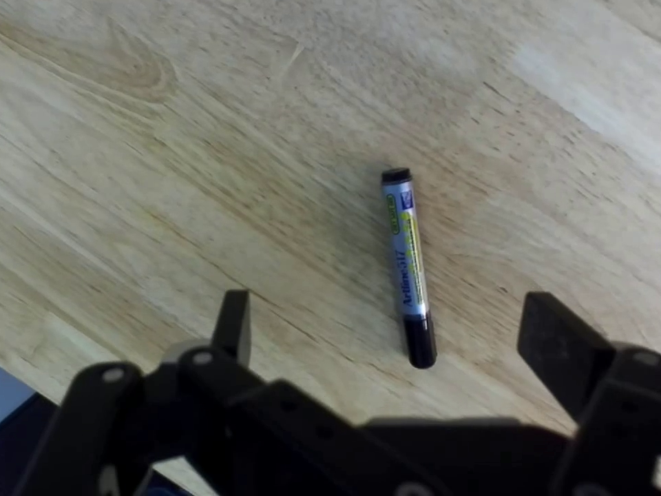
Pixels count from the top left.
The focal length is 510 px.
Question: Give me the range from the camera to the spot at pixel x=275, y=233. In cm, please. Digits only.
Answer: 33

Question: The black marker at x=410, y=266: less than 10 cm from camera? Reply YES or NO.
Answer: NO

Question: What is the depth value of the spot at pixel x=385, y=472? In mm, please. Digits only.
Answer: 74

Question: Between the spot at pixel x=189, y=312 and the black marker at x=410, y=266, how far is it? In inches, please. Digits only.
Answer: 6

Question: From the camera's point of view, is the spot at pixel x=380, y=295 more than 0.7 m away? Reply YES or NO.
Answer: NO

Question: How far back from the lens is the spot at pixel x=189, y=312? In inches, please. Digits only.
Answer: 14

